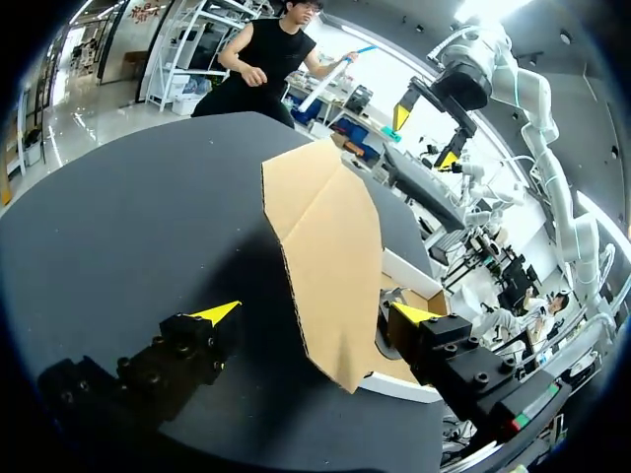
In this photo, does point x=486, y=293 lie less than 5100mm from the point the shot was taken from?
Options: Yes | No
Yes
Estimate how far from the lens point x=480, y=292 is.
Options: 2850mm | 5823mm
2850mm
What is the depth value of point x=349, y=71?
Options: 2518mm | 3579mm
3579mm
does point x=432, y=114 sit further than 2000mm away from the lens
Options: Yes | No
Yes
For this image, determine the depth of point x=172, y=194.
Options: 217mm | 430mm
217mm
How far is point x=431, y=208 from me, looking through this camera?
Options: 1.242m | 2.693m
1.242m
